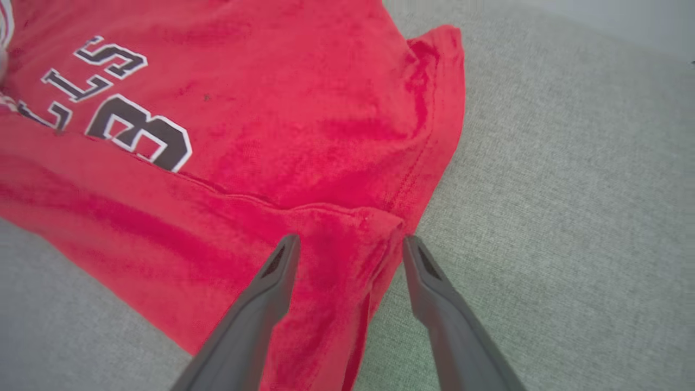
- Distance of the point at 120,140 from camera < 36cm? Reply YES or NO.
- YES
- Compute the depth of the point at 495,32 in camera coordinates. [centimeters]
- 19.6cm
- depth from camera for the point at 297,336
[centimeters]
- 12.6cm
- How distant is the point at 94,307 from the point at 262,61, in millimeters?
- 180mm
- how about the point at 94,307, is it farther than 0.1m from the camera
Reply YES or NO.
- YES
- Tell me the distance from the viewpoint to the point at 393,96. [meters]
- 0.155m
